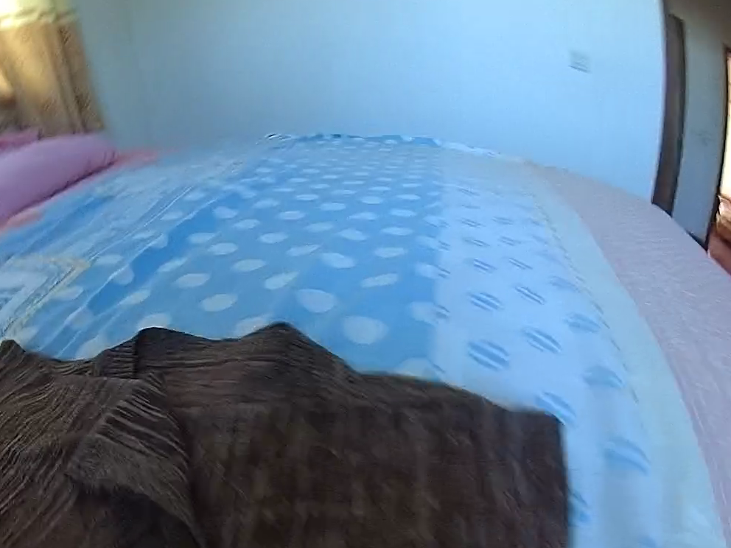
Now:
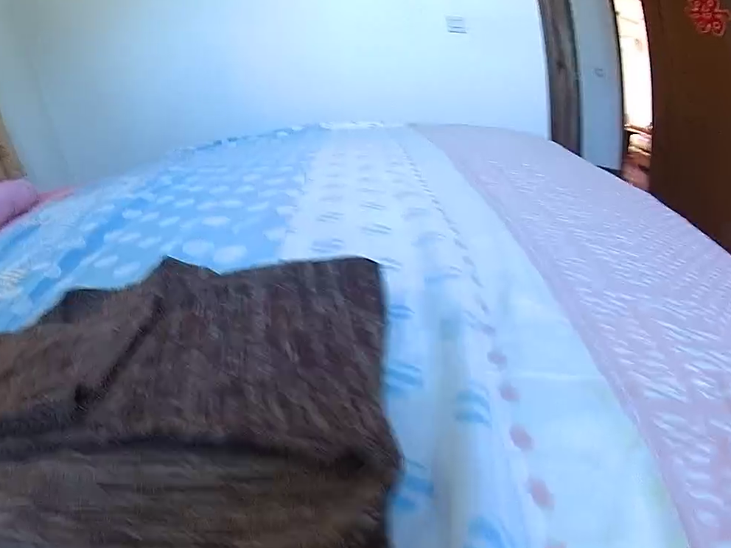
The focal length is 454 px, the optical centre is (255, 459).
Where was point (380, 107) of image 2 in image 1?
[487, 129]
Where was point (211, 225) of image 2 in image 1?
[331, 265]
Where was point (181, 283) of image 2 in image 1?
[309, 381]
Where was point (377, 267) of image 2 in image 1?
[557, 426]
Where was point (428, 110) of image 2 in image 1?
[535, 142]
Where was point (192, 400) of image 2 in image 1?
out of view
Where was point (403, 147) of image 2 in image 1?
[534, 198]
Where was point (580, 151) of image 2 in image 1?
[672, 212]
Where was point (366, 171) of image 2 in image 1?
[506, 229]
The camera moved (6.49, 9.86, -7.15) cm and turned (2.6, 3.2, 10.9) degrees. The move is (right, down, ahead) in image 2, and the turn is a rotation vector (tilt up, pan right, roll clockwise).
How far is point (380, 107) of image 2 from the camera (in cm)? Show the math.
Same point in image 1: (487, 129)
Lens distortion: too large to triangulate
Depth ~ 154.0 cm
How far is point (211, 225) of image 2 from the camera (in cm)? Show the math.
Same point in image 1: (331, 265)
Lens distortion: too large to triangulate
Depth ~ 46.4 cm
